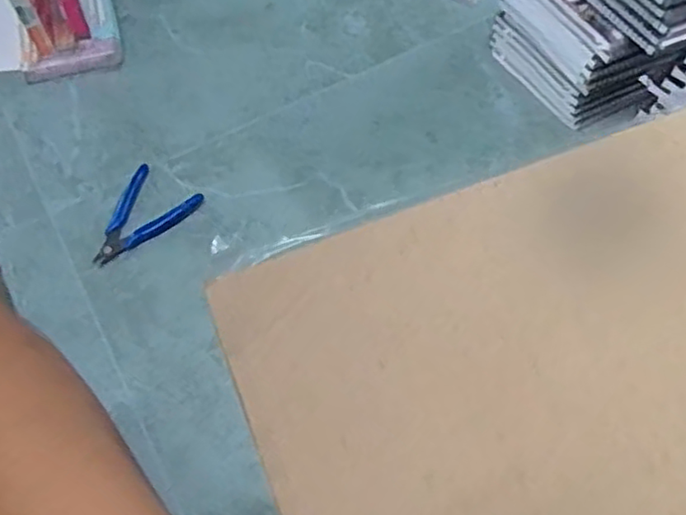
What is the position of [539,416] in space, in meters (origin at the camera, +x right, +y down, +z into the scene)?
(0.072, 0.058, 0.242)

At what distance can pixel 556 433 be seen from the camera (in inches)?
9.48

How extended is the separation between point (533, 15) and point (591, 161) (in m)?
0.532

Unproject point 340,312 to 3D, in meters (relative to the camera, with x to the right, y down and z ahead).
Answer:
(-0.001, 0.020, 0.242)

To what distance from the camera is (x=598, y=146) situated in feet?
0.866

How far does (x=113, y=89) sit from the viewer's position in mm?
855

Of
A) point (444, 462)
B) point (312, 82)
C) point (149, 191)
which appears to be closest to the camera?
point (444, 462)

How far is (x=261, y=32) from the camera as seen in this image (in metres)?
0.869

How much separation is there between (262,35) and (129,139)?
0.749 ft

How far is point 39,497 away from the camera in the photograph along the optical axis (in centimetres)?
23.4

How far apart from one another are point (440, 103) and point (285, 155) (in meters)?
0.199

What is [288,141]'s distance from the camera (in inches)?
29.61

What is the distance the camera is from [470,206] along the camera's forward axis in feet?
0.838

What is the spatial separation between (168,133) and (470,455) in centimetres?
65.6

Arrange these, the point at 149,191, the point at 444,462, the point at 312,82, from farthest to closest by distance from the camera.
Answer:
the point at 312,82
the point at 149,191
the point at 444,462

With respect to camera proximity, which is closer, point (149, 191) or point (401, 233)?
point (401, 233)

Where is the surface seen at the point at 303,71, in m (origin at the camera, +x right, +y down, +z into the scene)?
(-0.050, -0.232, 0.811)

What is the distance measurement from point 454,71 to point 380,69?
0.302 feet

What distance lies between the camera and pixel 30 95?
82.7cm

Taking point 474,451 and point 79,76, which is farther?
point 79,76

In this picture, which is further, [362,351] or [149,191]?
[149,191]

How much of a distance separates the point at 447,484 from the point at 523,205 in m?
0.109

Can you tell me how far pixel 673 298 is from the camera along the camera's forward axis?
0.843 ft
